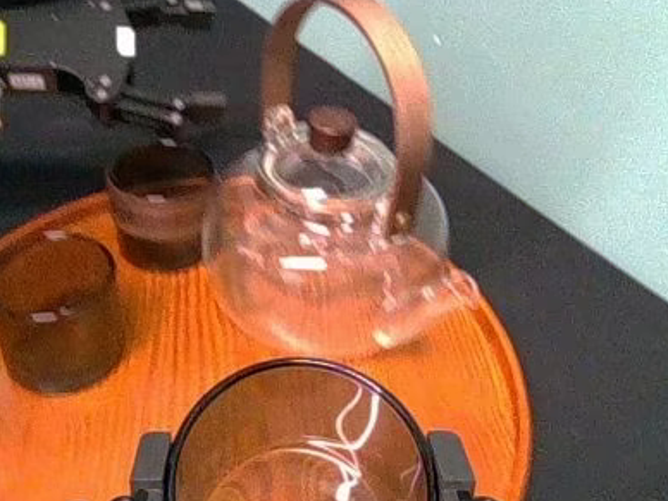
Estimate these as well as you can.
From the viewpoint of this photo, the point at 420,33 is 59.1 centimetres away.
From the viewpoint of this photo, the point at 407,114 is 29.8 centimetres away.
In camera coordinates, the point at 508,0 has a depth of 50.4 centimetres.
In this image, the depth of the point at 584,272 is roughly 46.6 centimetres.
From the point at 508,0 to the point at 403,455 it is 41.2 centimetres.
Between the point at 0,131 and the point at 403,455, the one closer to the camera is the point at 403,455.
Looking through the camera, the point at 324,481 is about 19.8 centimetres away.
The point at 584,272 lies at a distance from the point at 420,33 of about 25.4 centimetres.
